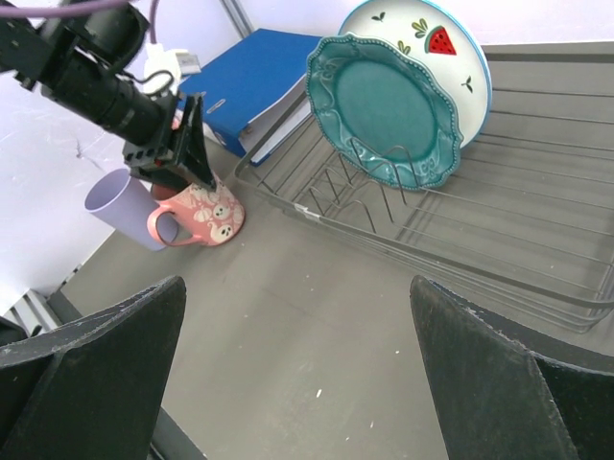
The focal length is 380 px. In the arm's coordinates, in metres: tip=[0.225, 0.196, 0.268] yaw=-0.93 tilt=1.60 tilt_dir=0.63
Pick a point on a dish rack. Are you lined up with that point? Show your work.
Dish rack: at (514, 234)
Going straight down, the gripper lands at: (413, 435)
Error right in the image ≈ 0.144 m
Error up in the image ≈ 0.177 m
Image right, in the arm's axes = (cos(yaw), sin(yaw)) = (cos(-0.93), sin(-0.93)) = (0.598, -0.802)
Image up, in the arm's axes = (-sin(yaw), cos(yaw)) = (0.802, 0.598)
Move = error right * image right + error up * image up = 0.144 * (0.598, -0.802) + 0.177 * (0.802, 0.598) = (0.228, -0.010) m
New position = tip + move = (0.225, 0.196) + (0.228, -0.010) = (0.453, 0.186) m
Distance to move = sqrt(0.228^2 + (-0.010)^2) = 0.228 m
Lined up (within 0.02 m)? 0.228 >= 0.02, so no
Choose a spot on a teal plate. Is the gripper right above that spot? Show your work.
Teal plate: at (382, 110)
Going straight down, the gripper lands at: (413, 435)
Error right in the image ≈ 0.046 m (measured in the arm's xy plane; from this camera angle, the point appears left of the landing spot)
Error up in the image ≈ 0.300 m
Image right, in the arm's axes = (cos(yaw), sin(yaw)) = (cos(-0.93), sin(-0.93)) = (0.598, -0.802)
Image up, in the arm's axes = (-sin(yaw), cos(yaw)) = (0.802, 0.598)
Move = error right * image right + error up * image up = 0.046 * (0.598, -0.802) + 0.300 * (0.802, 0.598) = (0.268, 0.143) m
New position = tip + move = (0.225, 0.196) + (0.268, 0.143) = (0.493, 0.339) m
Distance to move = sqrt(0.268^2 + 0.143^2) = 0.304 m
Lined up (within 0.02 m)? 0.304 >= 0.02, so no
